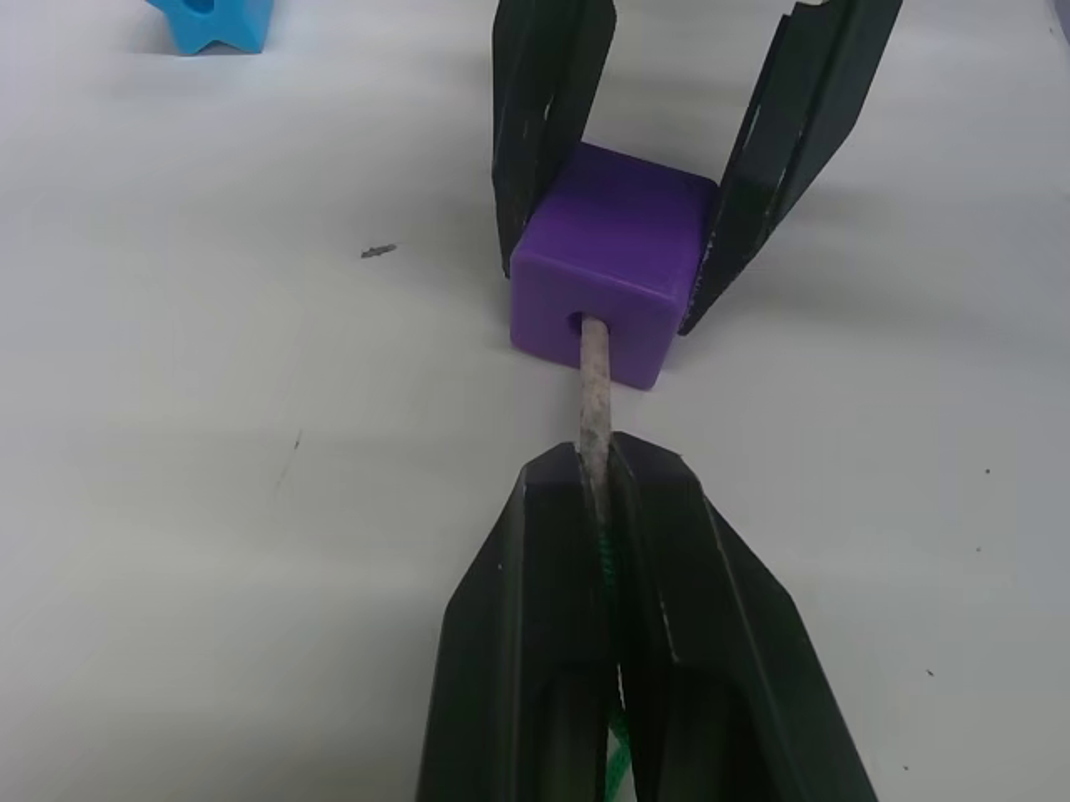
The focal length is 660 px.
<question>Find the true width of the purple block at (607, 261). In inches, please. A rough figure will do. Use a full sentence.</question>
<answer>The purple block at (607, 261) is roughly 1 inch across.</answer>
